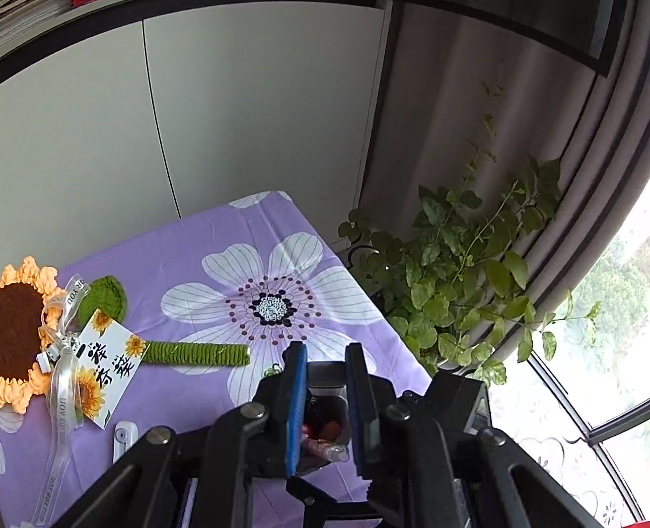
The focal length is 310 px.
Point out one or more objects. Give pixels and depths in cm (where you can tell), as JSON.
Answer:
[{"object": "crocheted sunflower", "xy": [11, 338]}, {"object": "card", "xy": [106, 368], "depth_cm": 24.8}, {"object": "potted plant", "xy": [454, 288], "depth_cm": 58.5}, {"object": "white correction tape stick", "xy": [124, 438], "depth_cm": 21.4}]

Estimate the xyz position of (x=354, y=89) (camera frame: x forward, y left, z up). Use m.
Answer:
(0.670, -0.070, 0.427)

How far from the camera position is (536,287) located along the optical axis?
570mm

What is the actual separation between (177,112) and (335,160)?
1.461ft

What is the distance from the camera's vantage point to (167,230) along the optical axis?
421mm

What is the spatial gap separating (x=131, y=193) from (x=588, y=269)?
3.125 ft

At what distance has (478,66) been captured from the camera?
488 millimetres

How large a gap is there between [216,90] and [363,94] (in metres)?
0.369

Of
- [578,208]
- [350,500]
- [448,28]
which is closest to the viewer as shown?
[350,500]

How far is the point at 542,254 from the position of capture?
542mm

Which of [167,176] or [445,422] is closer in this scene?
[445,422]

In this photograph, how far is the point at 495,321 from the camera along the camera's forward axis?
0.592 meters

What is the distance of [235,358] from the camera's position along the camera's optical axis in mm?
291

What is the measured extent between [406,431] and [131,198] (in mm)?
671

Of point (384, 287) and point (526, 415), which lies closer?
point (384, 287)

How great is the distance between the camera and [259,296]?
35.8cm

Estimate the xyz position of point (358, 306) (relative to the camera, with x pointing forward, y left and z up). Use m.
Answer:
(0.361, -0.039, -0.050)

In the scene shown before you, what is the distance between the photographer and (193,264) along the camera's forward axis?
385 mm
